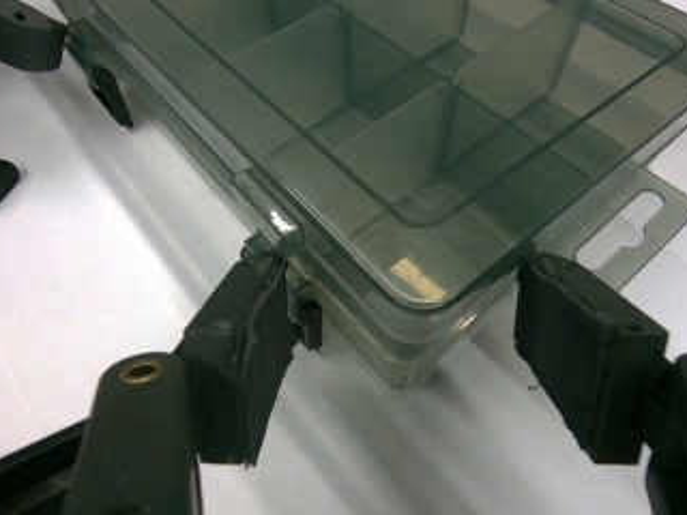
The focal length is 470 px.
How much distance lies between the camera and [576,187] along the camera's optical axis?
90 mm

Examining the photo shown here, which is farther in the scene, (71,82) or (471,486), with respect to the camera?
(71,82)

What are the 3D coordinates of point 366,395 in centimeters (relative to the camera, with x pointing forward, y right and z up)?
(12.8, 0.6, -3.8)

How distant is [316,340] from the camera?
4.96 inches

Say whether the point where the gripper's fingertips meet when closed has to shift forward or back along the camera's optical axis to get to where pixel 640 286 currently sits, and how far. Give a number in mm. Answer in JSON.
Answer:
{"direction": "forward", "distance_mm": 27}

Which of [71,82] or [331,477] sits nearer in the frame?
[331,477]

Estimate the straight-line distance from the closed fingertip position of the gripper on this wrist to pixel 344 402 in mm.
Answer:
39

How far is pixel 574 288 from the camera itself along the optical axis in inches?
3.01

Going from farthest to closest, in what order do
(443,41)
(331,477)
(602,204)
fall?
(443,41)
(331,477)
(602,204)

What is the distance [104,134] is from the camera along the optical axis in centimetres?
18.4

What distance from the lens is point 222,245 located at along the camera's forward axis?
0.155 metres

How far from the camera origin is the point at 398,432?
0.123 meters

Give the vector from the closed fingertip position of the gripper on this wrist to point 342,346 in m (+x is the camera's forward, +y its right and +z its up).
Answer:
(0.024, -0.014, -0.019)

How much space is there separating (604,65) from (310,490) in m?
0.163

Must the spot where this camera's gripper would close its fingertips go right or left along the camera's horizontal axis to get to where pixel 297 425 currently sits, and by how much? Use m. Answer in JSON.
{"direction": "left", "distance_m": 0.026}

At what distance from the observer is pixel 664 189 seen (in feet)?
0.346

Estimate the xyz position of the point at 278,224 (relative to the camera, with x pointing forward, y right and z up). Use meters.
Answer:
(0.090, -0.012, 0.006)

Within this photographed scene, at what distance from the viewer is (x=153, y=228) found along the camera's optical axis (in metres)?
0.160

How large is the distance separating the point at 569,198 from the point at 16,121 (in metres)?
0.206

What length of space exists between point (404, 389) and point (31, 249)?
0.428 feet

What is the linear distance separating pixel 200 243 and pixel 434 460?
98 mm

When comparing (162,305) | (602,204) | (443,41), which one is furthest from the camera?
(443,41)

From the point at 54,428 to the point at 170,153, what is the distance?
99 millimetres

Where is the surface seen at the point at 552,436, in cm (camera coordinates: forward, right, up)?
(12.0, 5.5, -4.7)

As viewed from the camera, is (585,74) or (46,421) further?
(585,74)

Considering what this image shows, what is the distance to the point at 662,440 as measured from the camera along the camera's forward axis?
62 millimetres

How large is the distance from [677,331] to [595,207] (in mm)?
66
